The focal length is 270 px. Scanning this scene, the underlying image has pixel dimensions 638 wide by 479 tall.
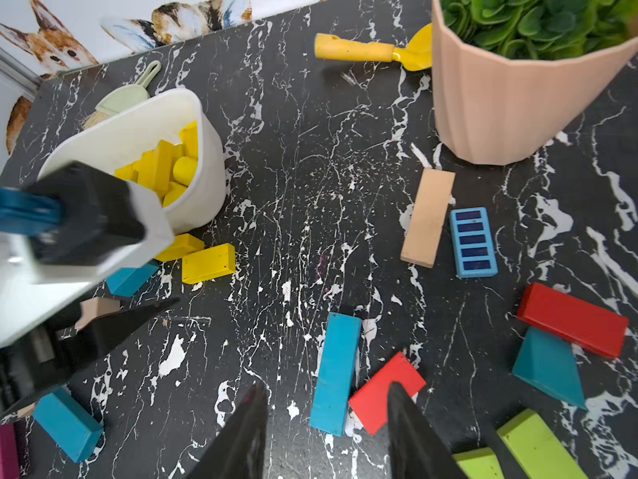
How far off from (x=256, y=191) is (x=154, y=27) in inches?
16.03

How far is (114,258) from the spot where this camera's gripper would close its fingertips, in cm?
11.1

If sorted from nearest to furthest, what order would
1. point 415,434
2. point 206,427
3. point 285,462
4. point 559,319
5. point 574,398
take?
point 415,434
point 574,398
point 559,319
point 285,462
point 206,427

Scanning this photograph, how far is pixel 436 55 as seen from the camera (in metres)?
0.206

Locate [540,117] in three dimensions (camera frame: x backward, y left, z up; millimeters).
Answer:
(-187, -158, 81)

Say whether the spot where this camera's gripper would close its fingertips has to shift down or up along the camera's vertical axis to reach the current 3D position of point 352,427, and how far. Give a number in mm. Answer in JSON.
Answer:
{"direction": "down", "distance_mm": 99}

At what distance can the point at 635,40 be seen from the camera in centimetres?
13.9

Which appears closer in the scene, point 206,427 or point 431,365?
point 431,365

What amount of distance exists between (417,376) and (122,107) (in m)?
0.569

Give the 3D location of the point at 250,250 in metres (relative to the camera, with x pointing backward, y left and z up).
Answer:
(-0.311, 0.078, -0.012)

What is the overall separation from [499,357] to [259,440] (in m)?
0.223

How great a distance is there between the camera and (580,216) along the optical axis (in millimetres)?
226

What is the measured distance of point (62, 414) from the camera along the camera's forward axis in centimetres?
29.8

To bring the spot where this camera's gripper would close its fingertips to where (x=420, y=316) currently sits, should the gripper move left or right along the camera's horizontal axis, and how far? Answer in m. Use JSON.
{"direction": "right", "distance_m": 0.088}

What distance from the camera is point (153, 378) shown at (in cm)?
29.7

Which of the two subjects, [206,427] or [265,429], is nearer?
[265,429]

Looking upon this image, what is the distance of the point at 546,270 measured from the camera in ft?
0.726

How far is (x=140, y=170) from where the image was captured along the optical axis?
1.114ft

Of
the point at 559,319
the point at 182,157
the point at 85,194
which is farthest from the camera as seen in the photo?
the point at 182,157

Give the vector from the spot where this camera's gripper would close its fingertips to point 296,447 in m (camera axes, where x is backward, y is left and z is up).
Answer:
(-0.141, 0.024, -0.119)

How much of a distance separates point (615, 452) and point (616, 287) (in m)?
0.110

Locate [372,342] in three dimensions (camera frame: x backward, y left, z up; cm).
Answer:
(-24.4, -5.0, -8.8)

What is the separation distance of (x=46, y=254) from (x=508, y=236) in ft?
1.013

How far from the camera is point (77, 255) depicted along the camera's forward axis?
0.116 meters

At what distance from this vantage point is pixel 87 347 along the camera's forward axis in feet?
0.518

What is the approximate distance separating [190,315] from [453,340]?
272mm

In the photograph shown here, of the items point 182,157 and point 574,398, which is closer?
point 574,398
